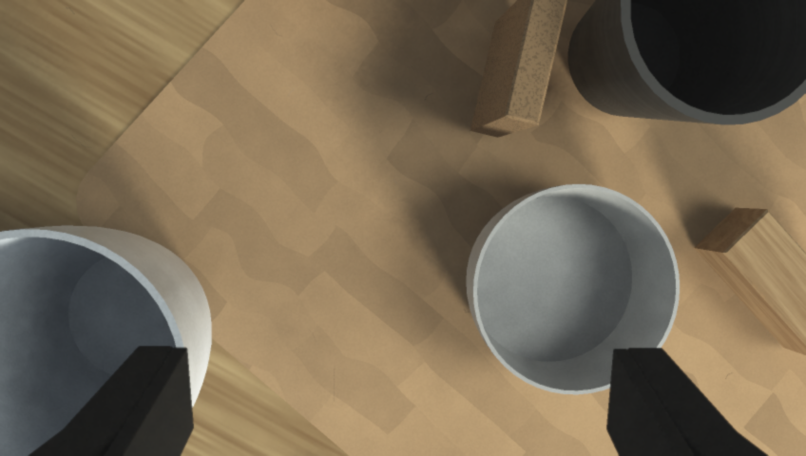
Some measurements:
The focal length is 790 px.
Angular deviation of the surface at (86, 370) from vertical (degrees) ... 14 degrees
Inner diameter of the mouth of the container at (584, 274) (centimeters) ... 7 cm
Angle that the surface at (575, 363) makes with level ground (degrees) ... 80 degrees
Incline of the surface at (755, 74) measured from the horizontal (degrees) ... 83 degrees
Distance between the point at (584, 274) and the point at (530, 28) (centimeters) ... 11 cm
